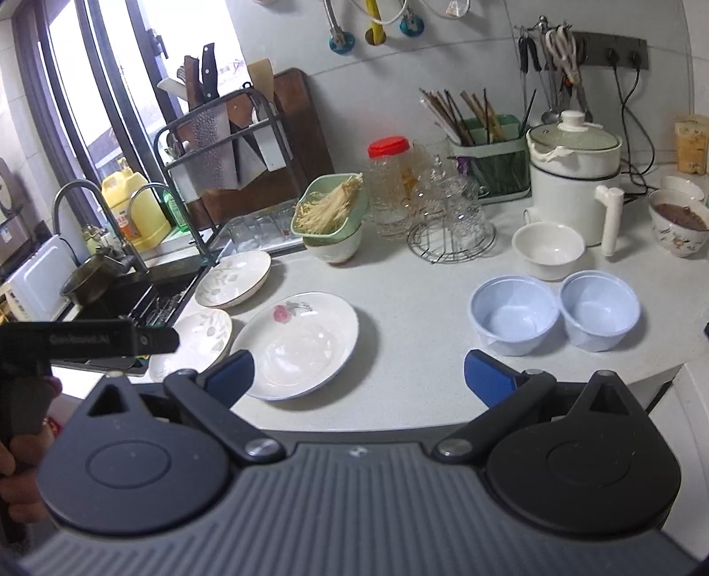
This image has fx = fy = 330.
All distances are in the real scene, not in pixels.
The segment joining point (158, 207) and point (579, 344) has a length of 120 centimeters.
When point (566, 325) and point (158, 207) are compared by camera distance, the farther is point (158, 207).
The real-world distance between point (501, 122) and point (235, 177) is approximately 59 centimeters.
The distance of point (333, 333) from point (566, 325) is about 32 centimeters.
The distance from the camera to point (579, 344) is 33 centimeters.
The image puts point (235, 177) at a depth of 63 centimeters.
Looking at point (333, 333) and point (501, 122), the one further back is point (501, 122).
